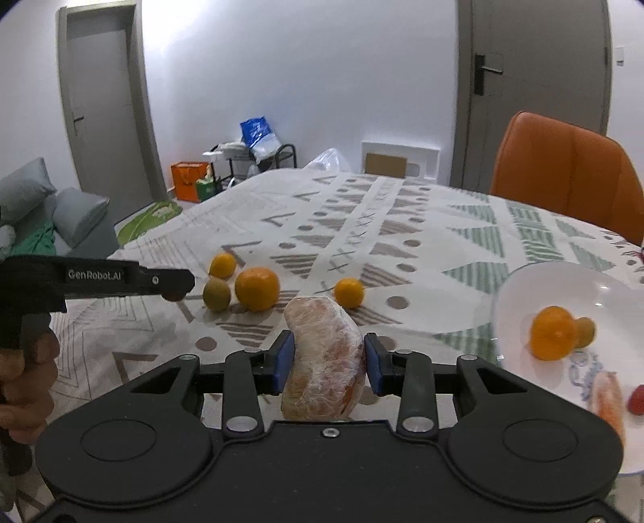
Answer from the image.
Which one's further back, point x=263, y=274 or point x=366, y=192?
=> Point x=366, y=192.
Between point x=263, y=274 and point x=468, y=173, how far is it? No need to be exact.
=> 1.6 m.
What distance is there between point x=325, y=149 and point x=366, y=192? No need to be exact.
=> 1.5 m.
Point x=325, y=149 or point x=468, y=173: which one is farther away from the camera?
=> Point x=325, y=149.
How far back from the lens is point x=167, y=172? No need to be exact.
=> 2.4 m.
Point x=409, y=161 to point x=448, y=234, how far? No need to be exact.
=> 1.4 m.
Need depth of point x=409, y=161 from the camera. No need to be exact.
=> 1.6 m.
What distance separates point x=448, y=234 from the camera? No need to be exact.
=> 0.3 m.
